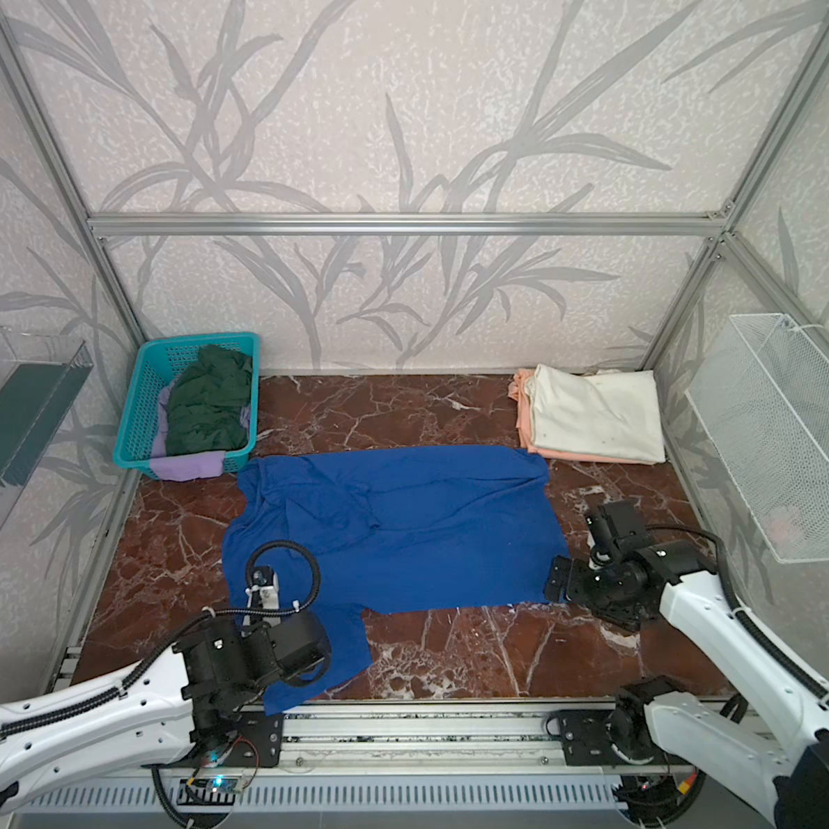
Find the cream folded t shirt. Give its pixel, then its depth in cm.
(609, 416), 109.8 cm
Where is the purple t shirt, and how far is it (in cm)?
(181, 467), 94.5 cm
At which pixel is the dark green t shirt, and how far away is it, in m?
(207, 402), 1.087 m
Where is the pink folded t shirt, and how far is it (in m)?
(522, 382), 1.167 m
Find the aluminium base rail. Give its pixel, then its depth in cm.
(324, 741), 76.3 cm
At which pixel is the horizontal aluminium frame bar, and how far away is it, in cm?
(671, 224), 96.6 cm
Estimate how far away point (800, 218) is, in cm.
83.7
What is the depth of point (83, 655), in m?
0.84
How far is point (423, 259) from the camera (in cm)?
106.3
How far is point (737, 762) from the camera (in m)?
0.51
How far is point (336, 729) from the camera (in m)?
0.77
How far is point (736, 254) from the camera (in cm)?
94.3
